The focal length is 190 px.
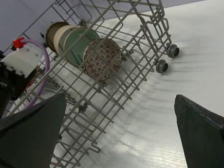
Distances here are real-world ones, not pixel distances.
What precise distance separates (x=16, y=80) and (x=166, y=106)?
13.14 inches

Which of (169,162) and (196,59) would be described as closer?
(169,162)

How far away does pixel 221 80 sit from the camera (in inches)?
15.64

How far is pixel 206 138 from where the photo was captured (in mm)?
88

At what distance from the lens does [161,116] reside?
16.93 inches

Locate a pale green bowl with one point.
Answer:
(80,45)

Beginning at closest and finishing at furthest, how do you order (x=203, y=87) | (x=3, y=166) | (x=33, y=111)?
(x=3, y=166) → (x=33, y=111) → (x=203, y=87)

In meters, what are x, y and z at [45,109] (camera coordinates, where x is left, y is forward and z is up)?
(0.040, 0.118, -0.015)

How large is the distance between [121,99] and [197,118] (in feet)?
1.343

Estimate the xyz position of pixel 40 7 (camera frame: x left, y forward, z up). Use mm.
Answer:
(312, 839, 336)

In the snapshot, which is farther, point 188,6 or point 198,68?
point 188,6

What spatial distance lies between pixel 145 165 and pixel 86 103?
225 mm

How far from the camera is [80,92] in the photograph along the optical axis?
588 millimetres

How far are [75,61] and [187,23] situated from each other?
343mm

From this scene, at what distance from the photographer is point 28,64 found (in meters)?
0.409

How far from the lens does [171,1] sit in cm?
58.3

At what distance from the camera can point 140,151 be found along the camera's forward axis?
41.4 cm

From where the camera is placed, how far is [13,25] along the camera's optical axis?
82.8cm

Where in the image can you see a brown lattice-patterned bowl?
(105, 57)

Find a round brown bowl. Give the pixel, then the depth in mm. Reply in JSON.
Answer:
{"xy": [52, 34], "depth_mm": 652}
